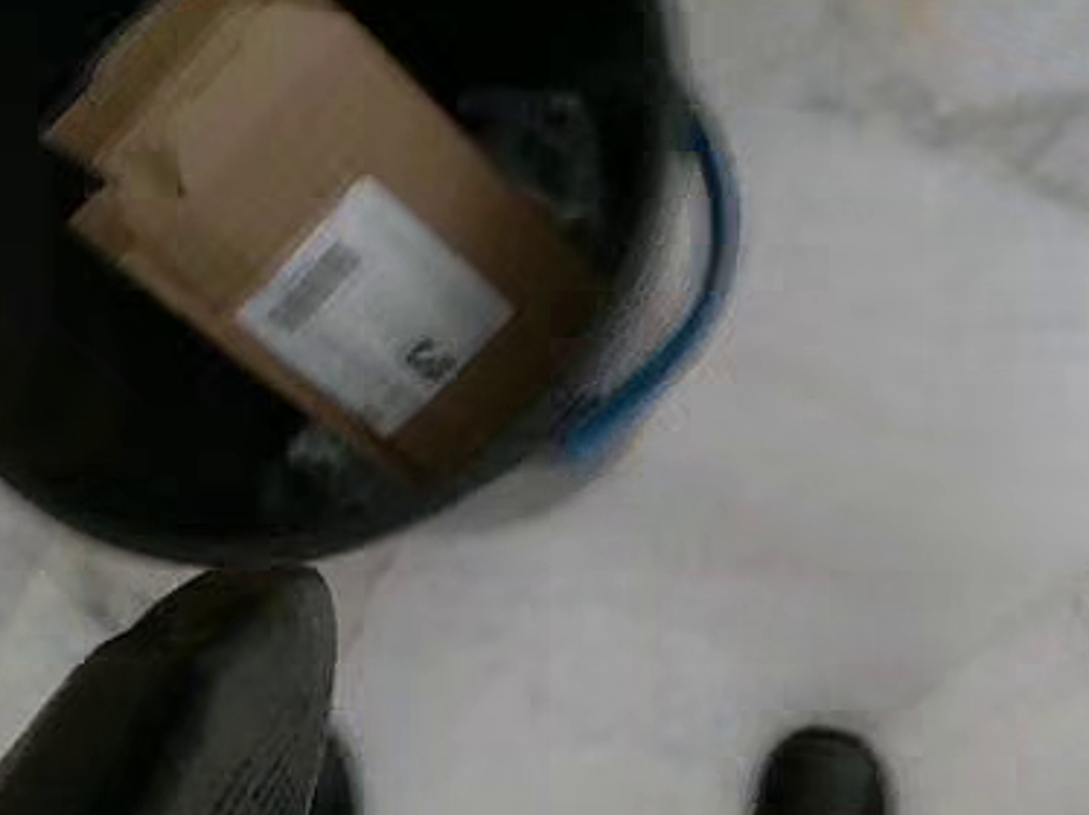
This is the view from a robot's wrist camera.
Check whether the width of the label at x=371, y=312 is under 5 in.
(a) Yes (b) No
a

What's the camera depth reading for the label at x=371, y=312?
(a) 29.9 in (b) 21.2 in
b

